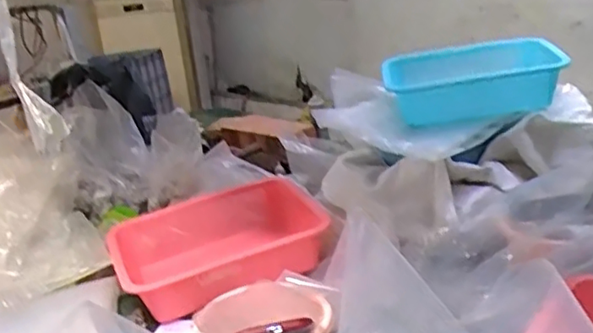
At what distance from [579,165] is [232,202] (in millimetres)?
576

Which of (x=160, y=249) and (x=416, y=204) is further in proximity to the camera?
(x=160, y=249)

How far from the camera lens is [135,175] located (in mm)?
1214

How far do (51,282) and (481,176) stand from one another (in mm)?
635

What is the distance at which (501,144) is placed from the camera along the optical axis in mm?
947

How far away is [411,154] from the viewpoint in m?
0.891

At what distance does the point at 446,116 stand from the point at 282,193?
0.990 feet

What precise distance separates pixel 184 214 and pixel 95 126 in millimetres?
251

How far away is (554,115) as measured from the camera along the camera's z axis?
0.927 metres

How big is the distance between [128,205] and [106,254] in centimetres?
29.5

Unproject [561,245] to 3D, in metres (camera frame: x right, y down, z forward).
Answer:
(0.309, 0.092, 0.734)

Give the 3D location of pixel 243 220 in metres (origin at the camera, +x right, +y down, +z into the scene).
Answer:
(-0.091, 0.092, 1.083)

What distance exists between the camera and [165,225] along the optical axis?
1041 mm

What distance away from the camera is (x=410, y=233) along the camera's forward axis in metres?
0.882

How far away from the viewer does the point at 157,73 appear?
256.4 centimetres

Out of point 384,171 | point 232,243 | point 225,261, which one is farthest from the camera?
point 232,243

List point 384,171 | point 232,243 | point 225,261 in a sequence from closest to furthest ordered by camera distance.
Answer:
point 225,261 → point 384,171 → point 232,243

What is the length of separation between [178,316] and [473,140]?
0.481 m

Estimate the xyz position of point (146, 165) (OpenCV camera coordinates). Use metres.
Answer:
(-0.289, -0.002, 1.211)

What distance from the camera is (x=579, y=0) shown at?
207.1 centimetres

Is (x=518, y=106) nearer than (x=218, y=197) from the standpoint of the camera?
Yes

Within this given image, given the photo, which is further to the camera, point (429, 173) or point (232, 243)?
point (232, 243)

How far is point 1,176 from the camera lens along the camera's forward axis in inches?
41.00
